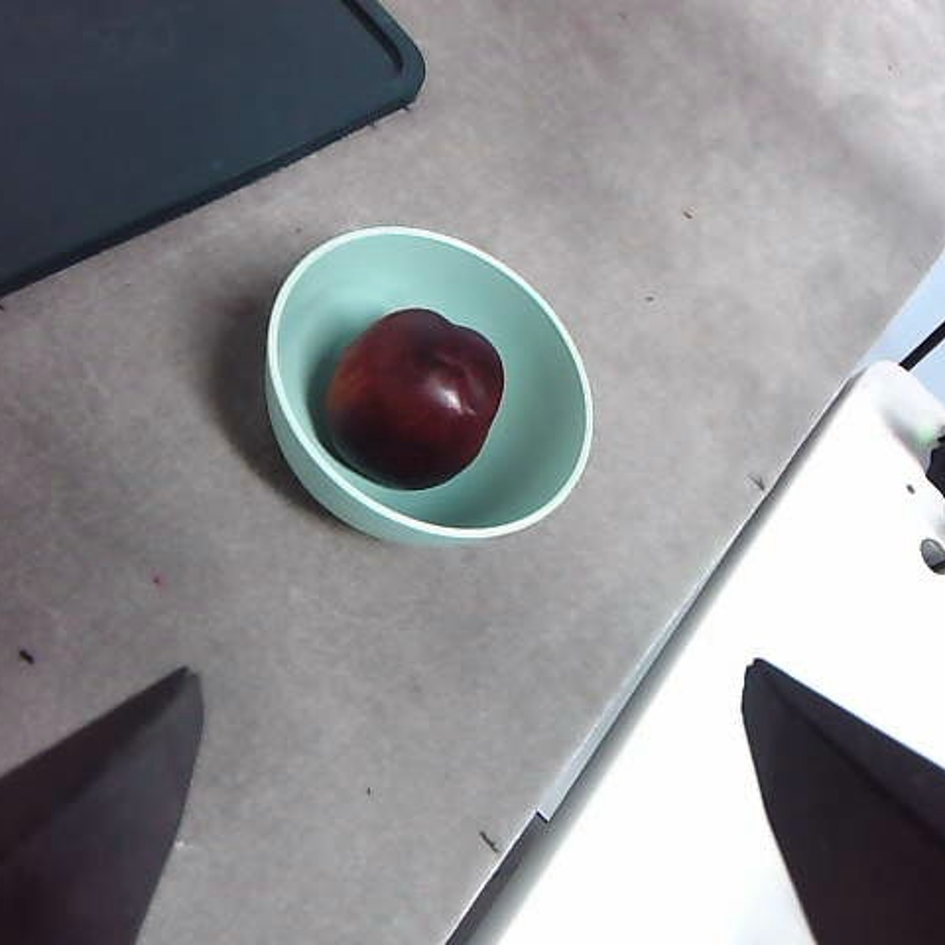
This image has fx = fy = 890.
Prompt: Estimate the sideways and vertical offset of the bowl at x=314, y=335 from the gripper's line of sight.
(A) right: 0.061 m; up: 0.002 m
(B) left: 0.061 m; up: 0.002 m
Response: B

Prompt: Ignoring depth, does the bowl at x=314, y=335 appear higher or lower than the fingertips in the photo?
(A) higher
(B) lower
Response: A

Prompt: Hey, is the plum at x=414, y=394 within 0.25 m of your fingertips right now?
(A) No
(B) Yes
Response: B

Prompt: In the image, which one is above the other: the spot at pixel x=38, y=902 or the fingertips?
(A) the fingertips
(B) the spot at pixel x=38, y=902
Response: A

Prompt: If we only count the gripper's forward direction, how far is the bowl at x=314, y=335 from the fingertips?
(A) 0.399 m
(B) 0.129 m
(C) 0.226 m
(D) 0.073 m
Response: C

